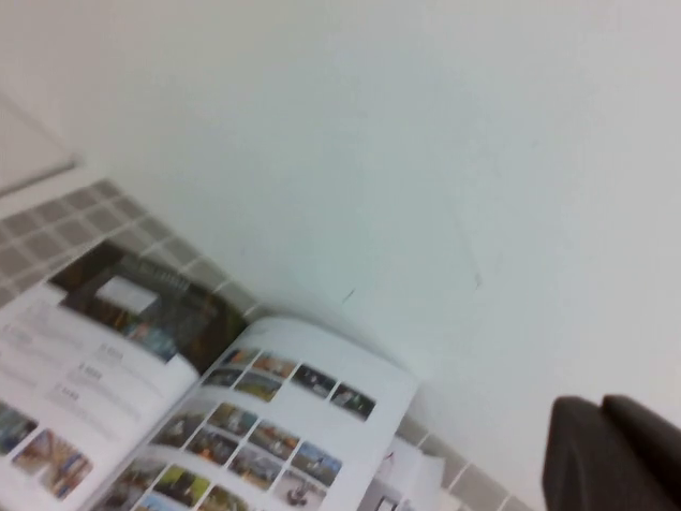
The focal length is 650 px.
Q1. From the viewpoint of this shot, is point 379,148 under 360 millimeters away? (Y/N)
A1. N

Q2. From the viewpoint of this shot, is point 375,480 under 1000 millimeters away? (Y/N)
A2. Y

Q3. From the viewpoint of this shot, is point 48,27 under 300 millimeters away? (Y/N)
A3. N

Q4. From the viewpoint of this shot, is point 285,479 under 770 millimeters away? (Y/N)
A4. Y

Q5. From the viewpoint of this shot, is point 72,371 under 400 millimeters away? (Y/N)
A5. N

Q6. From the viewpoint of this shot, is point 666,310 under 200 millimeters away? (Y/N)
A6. N

